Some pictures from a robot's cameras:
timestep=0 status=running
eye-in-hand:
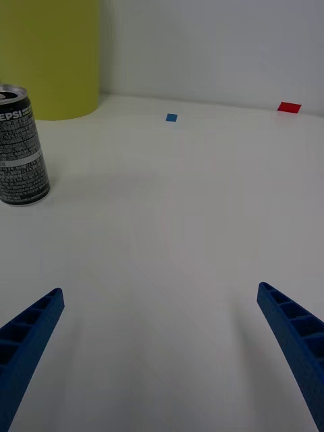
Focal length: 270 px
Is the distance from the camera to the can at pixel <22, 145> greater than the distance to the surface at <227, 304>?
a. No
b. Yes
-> b
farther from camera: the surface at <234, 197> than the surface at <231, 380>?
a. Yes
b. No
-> a
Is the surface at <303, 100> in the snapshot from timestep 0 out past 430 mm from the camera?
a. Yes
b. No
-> a
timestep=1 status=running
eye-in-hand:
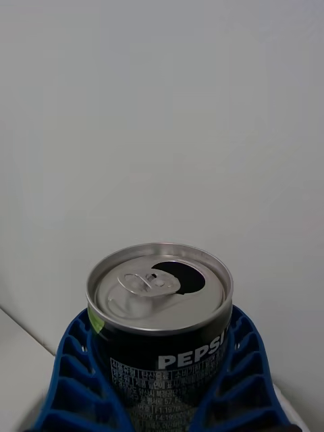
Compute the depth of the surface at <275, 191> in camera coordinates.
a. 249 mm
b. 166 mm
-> b
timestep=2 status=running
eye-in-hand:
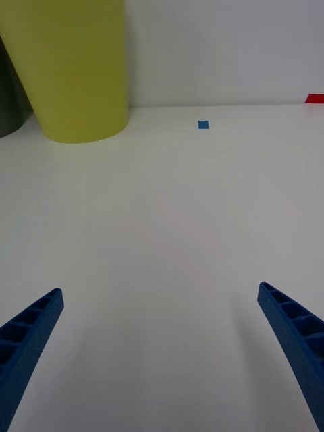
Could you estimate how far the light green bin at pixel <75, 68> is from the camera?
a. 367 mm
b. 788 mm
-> a
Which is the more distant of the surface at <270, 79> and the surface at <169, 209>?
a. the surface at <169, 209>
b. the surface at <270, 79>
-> b
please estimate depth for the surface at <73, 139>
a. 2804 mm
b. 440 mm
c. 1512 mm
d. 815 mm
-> b
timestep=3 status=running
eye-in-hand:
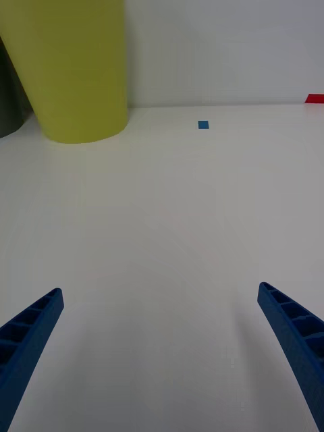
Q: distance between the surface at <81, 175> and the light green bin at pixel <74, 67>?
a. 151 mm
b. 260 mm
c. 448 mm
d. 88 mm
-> a
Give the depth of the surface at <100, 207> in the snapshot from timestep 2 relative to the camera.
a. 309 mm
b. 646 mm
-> a
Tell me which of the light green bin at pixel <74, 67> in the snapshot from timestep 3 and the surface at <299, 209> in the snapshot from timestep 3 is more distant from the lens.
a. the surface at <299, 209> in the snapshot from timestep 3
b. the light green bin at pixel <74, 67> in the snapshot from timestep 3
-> b
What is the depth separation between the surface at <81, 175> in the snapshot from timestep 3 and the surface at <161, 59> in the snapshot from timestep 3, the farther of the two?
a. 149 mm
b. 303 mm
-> a
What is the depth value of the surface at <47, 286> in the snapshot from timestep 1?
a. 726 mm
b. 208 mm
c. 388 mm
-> c
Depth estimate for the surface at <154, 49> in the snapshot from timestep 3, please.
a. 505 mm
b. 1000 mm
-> a
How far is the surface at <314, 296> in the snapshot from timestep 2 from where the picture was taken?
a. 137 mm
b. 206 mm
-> b
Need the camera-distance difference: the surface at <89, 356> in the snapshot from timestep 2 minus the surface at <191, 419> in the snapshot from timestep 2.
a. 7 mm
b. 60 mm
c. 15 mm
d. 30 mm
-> d
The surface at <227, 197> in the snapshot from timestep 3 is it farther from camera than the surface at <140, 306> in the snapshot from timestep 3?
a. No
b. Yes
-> b
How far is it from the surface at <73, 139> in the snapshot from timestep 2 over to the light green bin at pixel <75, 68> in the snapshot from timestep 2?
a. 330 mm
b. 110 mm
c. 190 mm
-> b
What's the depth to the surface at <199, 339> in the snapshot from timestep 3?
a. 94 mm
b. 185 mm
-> b
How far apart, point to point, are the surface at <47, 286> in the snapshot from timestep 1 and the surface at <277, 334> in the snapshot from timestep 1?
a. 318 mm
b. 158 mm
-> a
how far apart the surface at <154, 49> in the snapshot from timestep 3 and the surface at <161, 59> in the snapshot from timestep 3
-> 20 mm
